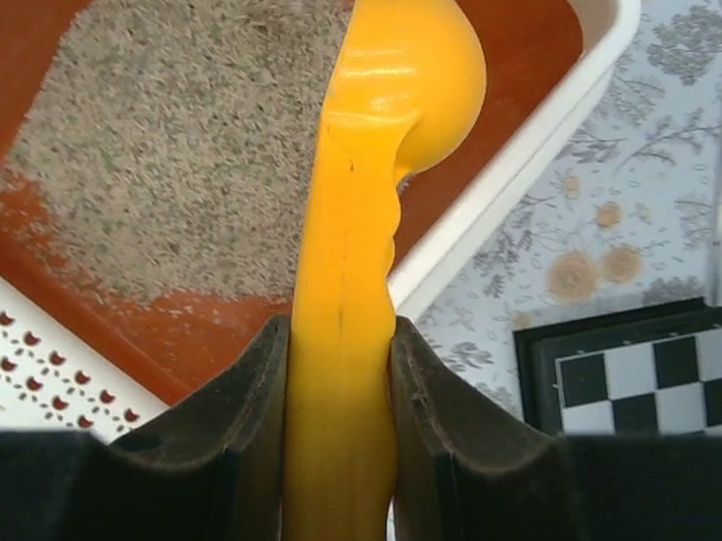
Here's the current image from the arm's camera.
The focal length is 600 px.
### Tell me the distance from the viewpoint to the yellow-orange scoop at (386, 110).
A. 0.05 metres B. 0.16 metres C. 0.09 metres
B. 0.16 metres

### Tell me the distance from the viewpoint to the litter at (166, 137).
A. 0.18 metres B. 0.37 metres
B. 0.37 metres

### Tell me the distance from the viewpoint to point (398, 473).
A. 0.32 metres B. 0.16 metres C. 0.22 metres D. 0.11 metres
D. 0.11 metres

